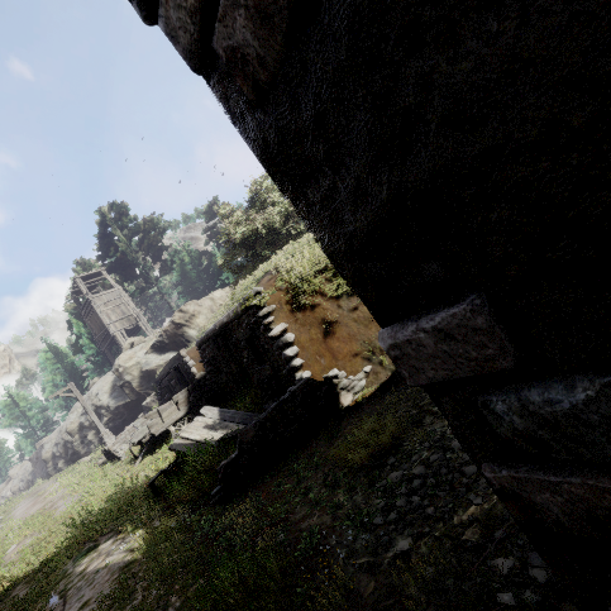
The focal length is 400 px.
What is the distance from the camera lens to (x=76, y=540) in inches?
343

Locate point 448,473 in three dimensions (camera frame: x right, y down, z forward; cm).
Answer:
(154, 184, 436)

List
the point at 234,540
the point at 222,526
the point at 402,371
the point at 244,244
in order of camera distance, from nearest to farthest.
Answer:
the point at 402,371 < the point at 234,540 < the point at 222,526 < the point at 244,244

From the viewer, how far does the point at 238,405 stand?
11852mm

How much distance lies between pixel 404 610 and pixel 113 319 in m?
36.3

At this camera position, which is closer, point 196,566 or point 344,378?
point 196,566

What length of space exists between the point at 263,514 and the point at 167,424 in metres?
10.4

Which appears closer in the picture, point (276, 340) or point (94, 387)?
point (276, 340)

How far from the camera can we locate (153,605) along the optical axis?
4617 mm

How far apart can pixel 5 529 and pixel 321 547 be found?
61.6 feet

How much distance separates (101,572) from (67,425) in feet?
96.3

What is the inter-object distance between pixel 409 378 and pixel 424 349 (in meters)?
0.26

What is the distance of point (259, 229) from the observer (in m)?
20.6

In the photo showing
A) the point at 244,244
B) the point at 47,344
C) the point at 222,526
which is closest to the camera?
the point at 222,526

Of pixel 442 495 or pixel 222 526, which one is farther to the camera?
pixel 222 526

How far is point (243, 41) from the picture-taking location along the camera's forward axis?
187 centimetres

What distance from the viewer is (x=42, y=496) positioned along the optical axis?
65.2 ft

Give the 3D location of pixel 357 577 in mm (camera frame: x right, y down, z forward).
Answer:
(486, 2555, 3648)

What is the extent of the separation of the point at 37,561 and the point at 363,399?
8863mm

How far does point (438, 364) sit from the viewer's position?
196cm

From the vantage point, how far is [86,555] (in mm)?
7806

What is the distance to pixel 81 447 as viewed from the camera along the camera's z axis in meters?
30.5

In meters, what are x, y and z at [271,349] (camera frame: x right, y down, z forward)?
(-0.80, 1.06, 9.37)
